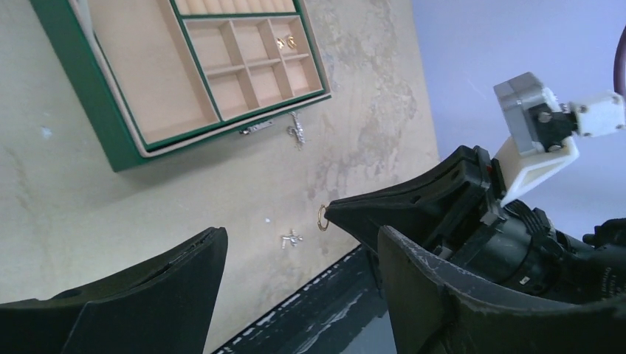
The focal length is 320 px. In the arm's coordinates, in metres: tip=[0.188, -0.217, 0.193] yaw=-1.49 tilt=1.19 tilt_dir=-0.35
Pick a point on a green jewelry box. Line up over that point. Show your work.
Green jewelry box: pixel (187, 69)
Where the gripper would land: (152, 233)
Offset right in the image ≈ -0.005 m (measured in the arm's xy plane; from this camera angle, the point appears right of the landing spot)
Offset up in the image ≈ 0.129 m
Image right, in the arm's axes = (cos(yaw), sin(yaw)) = (cos(-1.49), sin(-1.49)) = (0.081, -0.997)
Image up, in the arm's axes = (-sin(yaw), cos(yaw)) = (0.997, 0.081)
Move = offset right * image right + offset up * image up = -0.005 * (0.081, -0.997) + 0.129 * (0.997, 0.081) = (0.128, 0.015) m
New position = tip + move = (0.188, -0.217) + (0.128, 0.015) = (0.316, -0.202) m
Length of the move = sqrt(0.128^2 + 0.015^2) = 0.129 m
Lined up to begin with (within 0.02 m)? 0.129 >= 0.02, so no
